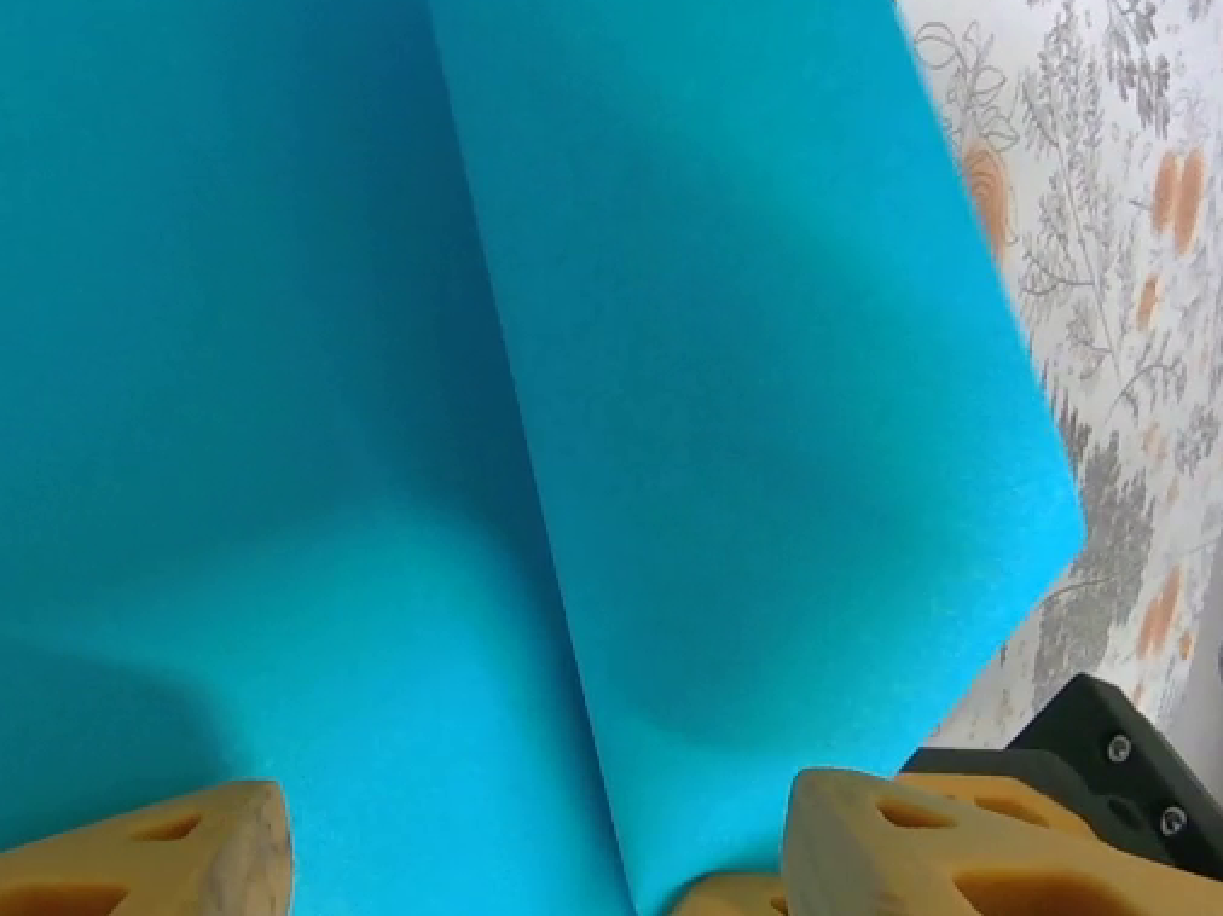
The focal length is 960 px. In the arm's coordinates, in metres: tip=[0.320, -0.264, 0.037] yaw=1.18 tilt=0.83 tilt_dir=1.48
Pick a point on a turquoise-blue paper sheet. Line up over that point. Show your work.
Turquoise-blue paper sheet: pixel (448, 392)
Spot straight below the gripper: (376, 735)
Gap right in the image ~ 0.013 m
Gap up in the image ~ 0.039 m
Image right, in the arm's axes = (cos(yaw), sin(yaw)) = (cos(1.18), sin(1.18)) = (0.381, 0.925)
Image up, in the arm's axes = (-sin(yaw), cos(yaw)) = (-0.925, 0.381)
Move = gap right * image right + gap up * image up = 0.013 * (0.381, 0.925) + 0.039 * (-0.925, 0.381) = (-0.031, 0.027) m
Target = tip + move = (0.320, -0.264) + (-0.031, 0.027) = (0.289, -0.237) m
Distance to move = sqrt((-0.031)**2 + 0.027**2) = 0.041 m
Lined up before the move (within 0.02 m)? 0.041 >= 0.02, so no
